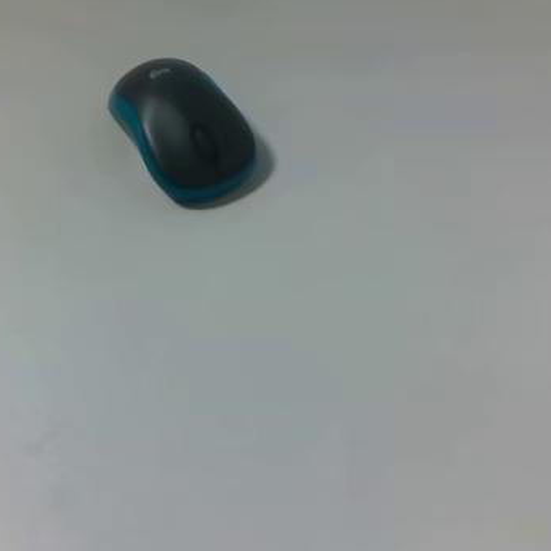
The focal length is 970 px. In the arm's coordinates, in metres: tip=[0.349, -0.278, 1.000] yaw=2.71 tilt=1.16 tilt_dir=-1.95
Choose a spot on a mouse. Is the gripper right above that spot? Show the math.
Mouse: at (185, 132)
Spot straight below the gripper: below the picture
Error right in the picture ≈ -0.017 m
Error up in the picture ≈ 0.330 m
Picture right, in the arm's axes = (cos(yaw), sin(yaw)) = (cos(2.71), sin(2.71)) = (-0.908, 0.418)
Picture up, in the arm's axes = (-sin(yaw), cos(yaw)) = (-0.418, -0.908)
Move = error right · picture right + error up · picture up = -0.017 · (-0.908, 0.418) + 0.330 · (-0.418, -0.908) = (-0.123, -0.307) m
New position = tip + move = (0.349, -0.278) + (-0.123, -0.307) = (0.226, -0.585) m
Distance to move = √((-0.123)² + (-0.307)²) = 0.331 m
Lined up (within 0.02 m)? 0.331 ≥ 0.02, so no
